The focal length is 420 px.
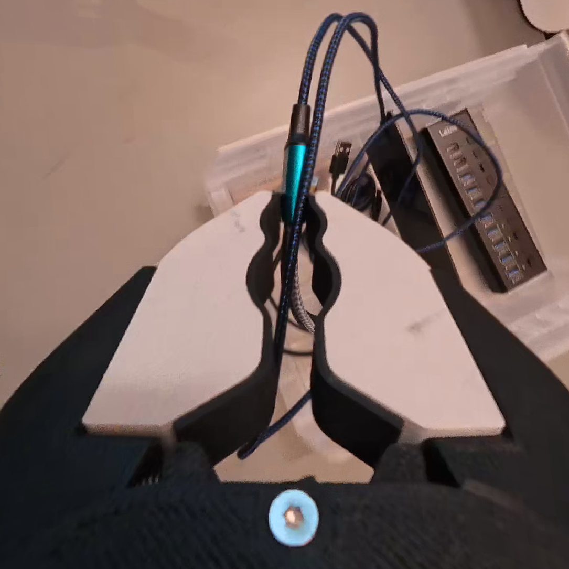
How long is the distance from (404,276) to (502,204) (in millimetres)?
334

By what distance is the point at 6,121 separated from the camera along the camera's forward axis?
0.344 m

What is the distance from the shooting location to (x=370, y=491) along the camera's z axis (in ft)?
0.187

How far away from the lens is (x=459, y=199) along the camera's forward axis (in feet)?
1.208

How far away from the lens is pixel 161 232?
0.364 m

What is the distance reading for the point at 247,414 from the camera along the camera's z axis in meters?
0.076

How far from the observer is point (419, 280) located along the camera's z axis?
3.63 inches

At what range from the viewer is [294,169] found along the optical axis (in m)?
0.128

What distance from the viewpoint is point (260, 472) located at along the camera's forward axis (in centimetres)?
38.4

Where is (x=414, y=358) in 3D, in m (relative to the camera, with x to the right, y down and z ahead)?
(0.023, 0.012, 0.077)

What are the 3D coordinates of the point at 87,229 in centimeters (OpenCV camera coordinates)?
(-16.5, -5.0, 35.7)

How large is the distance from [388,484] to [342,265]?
49 millimetres

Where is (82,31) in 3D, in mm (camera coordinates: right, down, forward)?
(-176, -224, 345)

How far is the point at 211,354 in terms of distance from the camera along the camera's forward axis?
0.256ft

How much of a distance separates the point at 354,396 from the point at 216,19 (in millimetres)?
394
